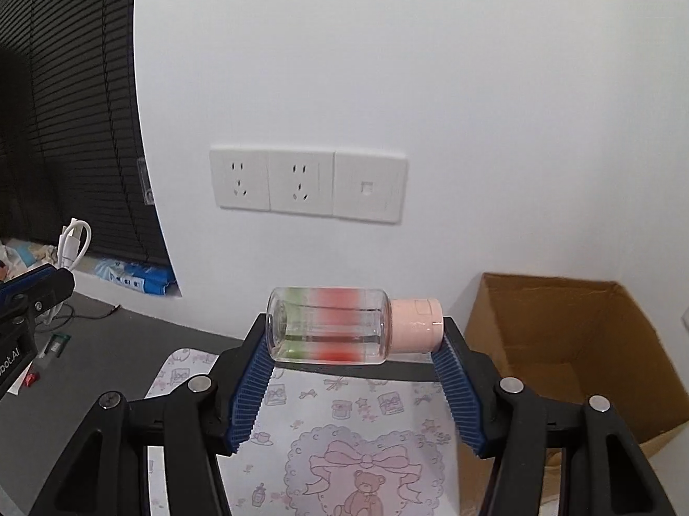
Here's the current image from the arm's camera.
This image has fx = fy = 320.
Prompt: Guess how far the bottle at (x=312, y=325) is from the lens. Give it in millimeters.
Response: About 103 mm.

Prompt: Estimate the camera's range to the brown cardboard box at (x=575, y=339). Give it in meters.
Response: About 0.472 m.

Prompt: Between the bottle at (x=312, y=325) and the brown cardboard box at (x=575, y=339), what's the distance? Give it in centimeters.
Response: About 58.6 cm.

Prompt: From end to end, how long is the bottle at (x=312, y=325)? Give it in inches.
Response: About 2.3 in.

